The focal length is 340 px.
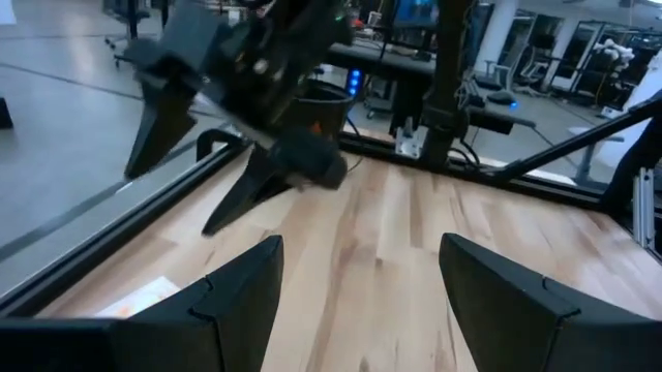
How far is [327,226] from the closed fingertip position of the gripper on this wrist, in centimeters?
35.3

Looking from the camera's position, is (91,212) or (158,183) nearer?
(91,212)

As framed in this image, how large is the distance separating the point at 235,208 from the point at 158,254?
0.608 feet

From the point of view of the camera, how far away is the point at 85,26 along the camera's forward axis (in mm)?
4445

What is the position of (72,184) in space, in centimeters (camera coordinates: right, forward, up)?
(-142.7, 181.3, 2.4)

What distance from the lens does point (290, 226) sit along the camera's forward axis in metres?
0.45

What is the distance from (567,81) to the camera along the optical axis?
14.475ft

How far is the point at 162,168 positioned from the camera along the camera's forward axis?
2.14 m

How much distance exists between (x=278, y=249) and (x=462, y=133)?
63.4 centimetres

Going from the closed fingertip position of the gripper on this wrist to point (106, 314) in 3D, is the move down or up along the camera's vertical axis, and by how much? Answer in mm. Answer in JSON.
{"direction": "down", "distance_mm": 90}

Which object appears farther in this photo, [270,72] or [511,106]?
[511,106]

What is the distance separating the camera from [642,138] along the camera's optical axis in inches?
23.46

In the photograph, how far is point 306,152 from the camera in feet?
0.70

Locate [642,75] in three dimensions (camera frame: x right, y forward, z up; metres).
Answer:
(3.708, 3.985, 1.357)

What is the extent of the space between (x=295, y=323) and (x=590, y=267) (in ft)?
1.46

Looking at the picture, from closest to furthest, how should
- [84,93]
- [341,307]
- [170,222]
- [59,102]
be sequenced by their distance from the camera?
[341,307] < [170,222] < [59,102] < [84,93]

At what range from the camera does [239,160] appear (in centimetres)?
58.5

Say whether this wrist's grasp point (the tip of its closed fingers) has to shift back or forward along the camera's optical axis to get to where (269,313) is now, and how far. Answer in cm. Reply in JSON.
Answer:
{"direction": "back", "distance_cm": 1.9}

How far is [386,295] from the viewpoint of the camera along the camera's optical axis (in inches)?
14.46

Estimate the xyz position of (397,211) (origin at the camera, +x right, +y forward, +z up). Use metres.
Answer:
(0.101, 0.530, -0.035)

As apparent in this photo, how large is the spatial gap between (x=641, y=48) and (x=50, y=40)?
7136 mm

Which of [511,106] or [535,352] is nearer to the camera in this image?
[535,352]

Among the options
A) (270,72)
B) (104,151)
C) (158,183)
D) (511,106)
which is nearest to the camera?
(270,72)

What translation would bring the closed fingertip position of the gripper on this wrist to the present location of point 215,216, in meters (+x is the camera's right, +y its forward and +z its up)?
(-0.093, 0.125, 0.000)

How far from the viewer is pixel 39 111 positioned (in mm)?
2499

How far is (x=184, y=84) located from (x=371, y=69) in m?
0.95

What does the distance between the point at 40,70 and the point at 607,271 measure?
4461 millimetres
